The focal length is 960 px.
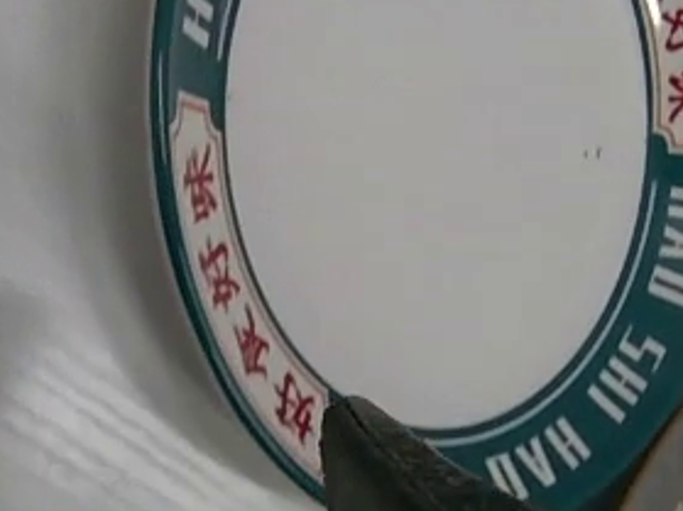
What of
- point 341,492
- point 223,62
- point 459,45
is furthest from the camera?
point 459,45

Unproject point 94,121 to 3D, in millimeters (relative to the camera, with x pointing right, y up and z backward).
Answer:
(-48, 26, -183)

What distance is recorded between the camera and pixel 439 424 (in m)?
0.245

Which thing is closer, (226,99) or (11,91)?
(11,91)

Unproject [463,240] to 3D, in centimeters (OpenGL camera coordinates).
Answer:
(3.0, 0.3, -25.1)

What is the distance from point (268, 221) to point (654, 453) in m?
0.143

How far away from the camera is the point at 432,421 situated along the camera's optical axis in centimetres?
24.4

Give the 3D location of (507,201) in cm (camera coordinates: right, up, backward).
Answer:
(4.2, 1.4, -26.1)

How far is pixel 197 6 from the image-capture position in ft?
0.606

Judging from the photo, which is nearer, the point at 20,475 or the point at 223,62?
the point at 20,475

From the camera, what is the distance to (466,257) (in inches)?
9.93

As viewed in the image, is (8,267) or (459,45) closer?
(8,267)

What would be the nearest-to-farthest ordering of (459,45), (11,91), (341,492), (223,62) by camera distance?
(341,492) < (11,91) < (223,62) < (459,45)

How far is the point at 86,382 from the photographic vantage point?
0.183 metres

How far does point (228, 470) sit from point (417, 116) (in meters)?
0.096

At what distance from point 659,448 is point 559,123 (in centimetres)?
9.7

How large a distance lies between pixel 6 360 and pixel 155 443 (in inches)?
1.51

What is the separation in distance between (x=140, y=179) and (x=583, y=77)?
0.142 meters

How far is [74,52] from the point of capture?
17.9 centimetres

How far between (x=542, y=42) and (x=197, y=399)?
0.137m

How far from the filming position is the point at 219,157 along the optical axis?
199 millimetres

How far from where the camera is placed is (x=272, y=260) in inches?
8.33

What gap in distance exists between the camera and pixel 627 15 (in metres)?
0.291
